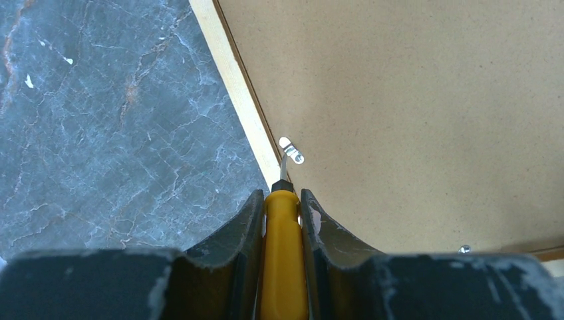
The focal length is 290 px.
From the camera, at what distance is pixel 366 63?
18.2 centimetres

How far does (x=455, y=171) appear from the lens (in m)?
0.194

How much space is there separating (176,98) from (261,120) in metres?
0.076

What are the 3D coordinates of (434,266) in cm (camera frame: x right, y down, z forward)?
(1.7, 1.2, 3.3)

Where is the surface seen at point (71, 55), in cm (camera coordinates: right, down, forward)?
(-17.1, -8.4, 22.7)

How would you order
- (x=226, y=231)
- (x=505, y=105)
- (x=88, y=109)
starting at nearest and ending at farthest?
(x=226, y=231), (x=505, y=105), (x=88, y=109)

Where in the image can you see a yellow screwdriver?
(282, 267)

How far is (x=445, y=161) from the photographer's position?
193 millimetres

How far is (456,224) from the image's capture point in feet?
0.676

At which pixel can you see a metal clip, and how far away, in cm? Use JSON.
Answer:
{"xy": [290, 152], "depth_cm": 20.9}

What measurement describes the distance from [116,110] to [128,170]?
53 mm

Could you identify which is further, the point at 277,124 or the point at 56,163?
the point at 56,163

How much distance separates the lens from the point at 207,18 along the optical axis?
0.181 m

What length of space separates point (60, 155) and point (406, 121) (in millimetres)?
297

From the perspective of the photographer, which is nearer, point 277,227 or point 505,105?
point 277,227

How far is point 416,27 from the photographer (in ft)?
0.560

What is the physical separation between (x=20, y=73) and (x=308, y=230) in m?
0.292

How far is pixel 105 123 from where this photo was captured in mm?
242

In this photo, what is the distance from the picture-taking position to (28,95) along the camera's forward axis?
247 millimetres
